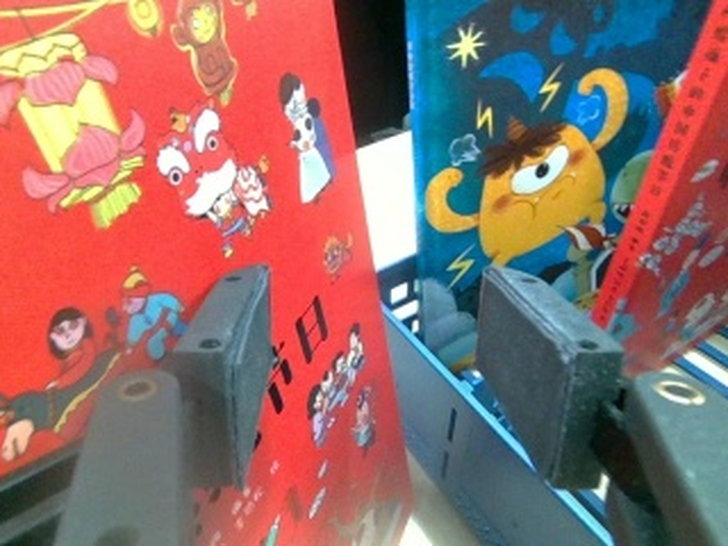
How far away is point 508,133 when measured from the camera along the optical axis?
247 mm

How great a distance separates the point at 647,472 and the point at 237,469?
0.183 ft

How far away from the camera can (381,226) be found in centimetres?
44.2

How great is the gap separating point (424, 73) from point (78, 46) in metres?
0.164

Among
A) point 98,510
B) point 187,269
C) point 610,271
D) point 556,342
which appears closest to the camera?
point 98,510

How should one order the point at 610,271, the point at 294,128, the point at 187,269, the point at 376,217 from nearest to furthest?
1. the point at 187,269
2. the point at 294,128
3. the point at 610,271
4. the point at 376,217

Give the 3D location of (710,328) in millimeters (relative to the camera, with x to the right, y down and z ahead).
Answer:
(220, 36, 328)

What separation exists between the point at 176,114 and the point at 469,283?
0.214 metres

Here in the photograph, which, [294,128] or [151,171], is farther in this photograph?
[294,128]

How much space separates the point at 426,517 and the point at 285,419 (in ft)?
0.491

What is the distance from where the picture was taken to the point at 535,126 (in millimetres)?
251

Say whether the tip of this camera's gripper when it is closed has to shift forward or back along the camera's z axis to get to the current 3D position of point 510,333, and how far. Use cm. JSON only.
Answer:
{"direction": "back", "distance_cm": 2.1}

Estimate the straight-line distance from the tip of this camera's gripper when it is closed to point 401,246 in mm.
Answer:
309

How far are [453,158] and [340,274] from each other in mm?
116

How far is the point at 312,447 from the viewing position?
15.7cm

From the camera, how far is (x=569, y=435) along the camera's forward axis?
7.7 centimetres

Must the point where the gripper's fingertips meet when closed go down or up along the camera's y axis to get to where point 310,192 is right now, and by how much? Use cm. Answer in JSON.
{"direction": "up", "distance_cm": 3.1}

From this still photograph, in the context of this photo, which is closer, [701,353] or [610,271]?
[610,271]

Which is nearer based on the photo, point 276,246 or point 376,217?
point 276,246

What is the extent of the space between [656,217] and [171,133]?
174 mm

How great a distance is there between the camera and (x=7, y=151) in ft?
0.243

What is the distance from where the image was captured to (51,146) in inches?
3.11

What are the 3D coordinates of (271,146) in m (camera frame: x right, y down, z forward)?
(-0.023, -0.032, 0.122)

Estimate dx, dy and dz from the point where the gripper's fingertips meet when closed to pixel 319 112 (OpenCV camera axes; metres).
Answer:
(-0.014, -0.053, 0.023)

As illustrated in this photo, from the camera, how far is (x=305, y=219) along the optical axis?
138 mm

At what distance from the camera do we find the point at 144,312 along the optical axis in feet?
0.322

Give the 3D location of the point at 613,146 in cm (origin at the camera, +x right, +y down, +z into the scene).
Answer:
(13.5, -6.9, 27.6)
